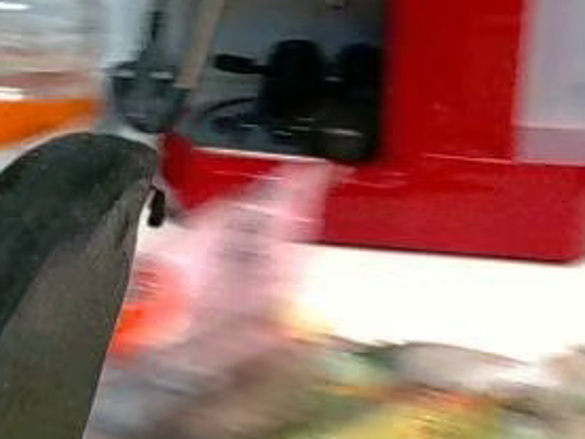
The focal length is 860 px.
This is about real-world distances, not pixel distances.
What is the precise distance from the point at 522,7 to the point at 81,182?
1.162 ft

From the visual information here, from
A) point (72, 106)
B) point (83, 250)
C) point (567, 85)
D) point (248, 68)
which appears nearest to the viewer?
point (83, 250)

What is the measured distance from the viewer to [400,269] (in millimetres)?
422

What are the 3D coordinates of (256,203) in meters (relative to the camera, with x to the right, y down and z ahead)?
(-0.007, -0.004, 0.184)

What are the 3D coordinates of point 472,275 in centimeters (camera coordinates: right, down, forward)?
(8.8, 2.7, 41.7)

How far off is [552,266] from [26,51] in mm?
290

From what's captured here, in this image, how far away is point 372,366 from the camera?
0.229 meters

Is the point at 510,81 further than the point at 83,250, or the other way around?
the point at 510,81

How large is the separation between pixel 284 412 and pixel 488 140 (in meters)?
0.271

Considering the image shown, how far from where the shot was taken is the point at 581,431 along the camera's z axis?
212mm

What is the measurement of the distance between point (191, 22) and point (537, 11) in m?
0.178

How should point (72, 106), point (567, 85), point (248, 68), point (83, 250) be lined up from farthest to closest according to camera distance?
point (248, 68) > point (567, 85) > point (72, 106) > point (83, 250)

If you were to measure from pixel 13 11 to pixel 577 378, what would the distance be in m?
0.183

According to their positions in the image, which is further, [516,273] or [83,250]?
[516,273]

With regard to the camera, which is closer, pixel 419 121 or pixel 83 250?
pixel 83 250

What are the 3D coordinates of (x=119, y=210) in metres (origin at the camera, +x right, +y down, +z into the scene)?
(-0.018, -0.001, 0.090)

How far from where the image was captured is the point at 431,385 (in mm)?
190

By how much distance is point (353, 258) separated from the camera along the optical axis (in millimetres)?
430

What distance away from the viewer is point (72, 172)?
0.084 m

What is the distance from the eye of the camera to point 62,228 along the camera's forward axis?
0.249ft

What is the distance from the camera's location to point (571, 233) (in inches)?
16.85

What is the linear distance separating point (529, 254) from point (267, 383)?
288 mm

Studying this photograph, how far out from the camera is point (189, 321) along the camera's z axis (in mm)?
177
